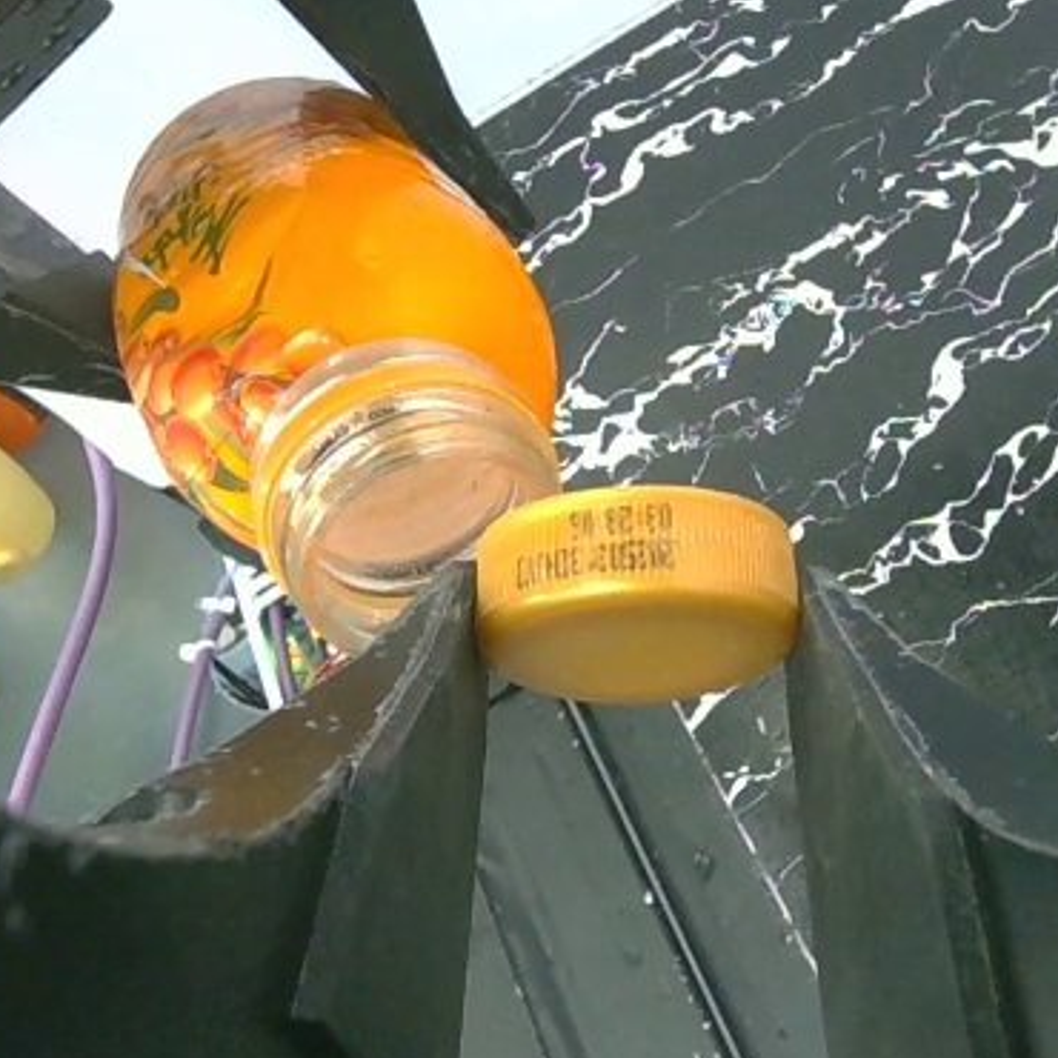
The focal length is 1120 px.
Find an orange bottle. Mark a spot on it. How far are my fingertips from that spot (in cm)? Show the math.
Where the fingertips would meet: pixel (644, 593), depth ≈ 14.9 cm
Orange bottle: pixel (338, 350), depth ≈ 14.8 cm
Ahead = object depth − fingertip depth = 14.8 − 14.9 = -0.1 cm
Right of the fingertips ≈ -4.0 cm
Down from the fingertips ≈ -3.2 cm
Total distance = √(ahead² + right² + down²) = √((-0.1)² + (-4.0)² + (-3.2)²) = 5.1 cm
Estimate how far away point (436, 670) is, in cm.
10.3
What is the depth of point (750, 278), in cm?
56.0
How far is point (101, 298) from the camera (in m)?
0.193
